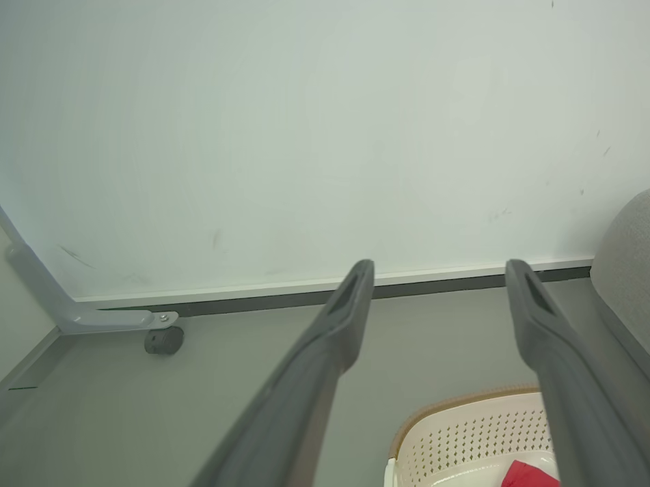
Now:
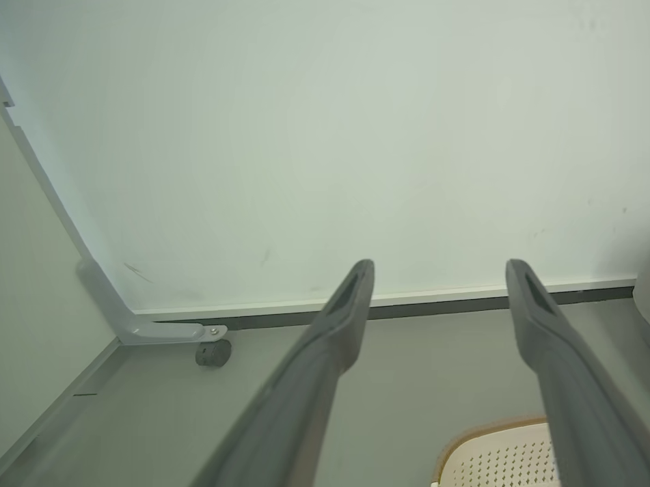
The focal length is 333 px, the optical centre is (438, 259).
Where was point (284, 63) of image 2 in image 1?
[230, 29]
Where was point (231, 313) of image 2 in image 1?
[181, 298]
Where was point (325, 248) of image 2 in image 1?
[281, 230]
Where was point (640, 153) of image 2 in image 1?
[597, 135]
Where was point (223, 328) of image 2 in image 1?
[174, 314]
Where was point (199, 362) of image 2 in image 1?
[148, 350]
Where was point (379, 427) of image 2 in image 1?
[341, 410]
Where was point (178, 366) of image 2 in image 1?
[126, 355]
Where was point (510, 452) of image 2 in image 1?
[469, 426]
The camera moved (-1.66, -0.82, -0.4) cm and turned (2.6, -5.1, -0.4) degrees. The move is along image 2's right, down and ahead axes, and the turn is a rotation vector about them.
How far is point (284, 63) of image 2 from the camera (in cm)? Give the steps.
Match in image 1: (230, 29)
Lens distortion: too large to triangulate
Depth: about 50.5 cm
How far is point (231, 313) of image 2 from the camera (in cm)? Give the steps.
Match in image 1: (181, 298)
Lens distortion: too large to triangulate
Depth: about 72.7 cm
